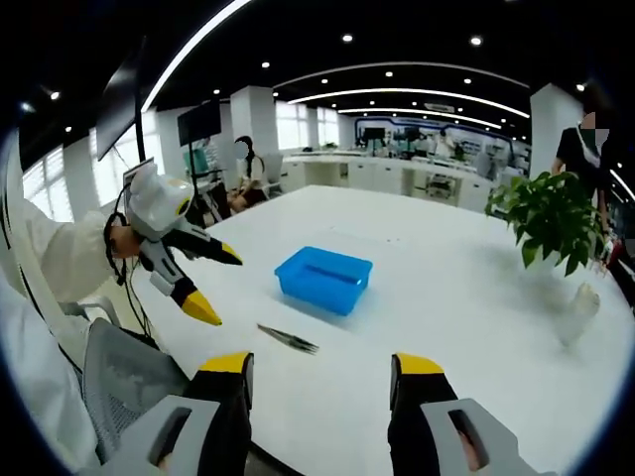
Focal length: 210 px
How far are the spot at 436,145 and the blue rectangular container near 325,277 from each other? Looks like 561.2 cm.
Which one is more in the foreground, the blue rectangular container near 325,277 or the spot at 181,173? The blue rectangular container near 325,277 is closer.
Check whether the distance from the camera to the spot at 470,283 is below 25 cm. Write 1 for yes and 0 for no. 0
